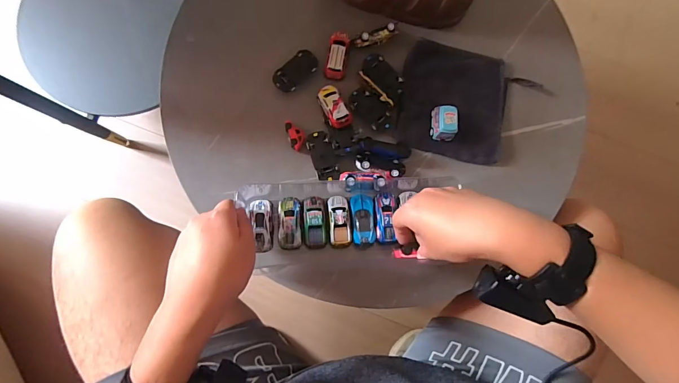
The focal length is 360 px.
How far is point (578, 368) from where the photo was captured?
0.46 metres

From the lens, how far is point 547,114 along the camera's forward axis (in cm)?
51.1

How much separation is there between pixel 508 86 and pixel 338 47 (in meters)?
0.25

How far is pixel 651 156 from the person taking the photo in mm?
1099

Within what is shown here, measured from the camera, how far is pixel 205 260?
1.089ft

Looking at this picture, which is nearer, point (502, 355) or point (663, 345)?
point (663, 345)

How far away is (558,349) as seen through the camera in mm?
452

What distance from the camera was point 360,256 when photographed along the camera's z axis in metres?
0.47

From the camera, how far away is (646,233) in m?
1.13

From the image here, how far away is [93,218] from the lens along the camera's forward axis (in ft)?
1.53

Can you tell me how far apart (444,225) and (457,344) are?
9.79 inches

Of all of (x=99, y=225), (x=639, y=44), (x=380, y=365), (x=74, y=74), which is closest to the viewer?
(x=380, y=365)

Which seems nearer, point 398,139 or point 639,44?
point 398,139

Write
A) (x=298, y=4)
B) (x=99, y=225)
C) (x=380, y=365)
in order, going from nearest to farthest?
1. (x=380, y=365)
2. (x=99, y=225)
3. (x=298, y=4)

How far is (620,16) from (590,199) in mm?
561

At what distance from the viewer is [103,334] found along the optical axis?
41.3 centimetres

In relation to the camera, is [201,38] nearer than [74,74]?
Yes

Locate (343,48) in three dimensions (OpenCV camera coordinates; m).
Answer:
(0.006, -0.191, 0.483)

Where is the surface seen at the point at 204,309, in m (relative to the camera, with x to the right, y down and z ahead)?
(-0.118, 0.102, 0.314)

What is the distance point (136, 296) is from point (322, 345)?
483 mm

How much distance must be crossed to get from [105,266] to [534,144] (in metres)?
0.58

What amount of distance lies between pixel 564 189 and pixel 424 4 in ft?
1.04

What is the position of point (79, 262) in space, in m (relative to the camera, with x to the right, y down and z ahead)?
(-0.316, 0.086, 0.438)
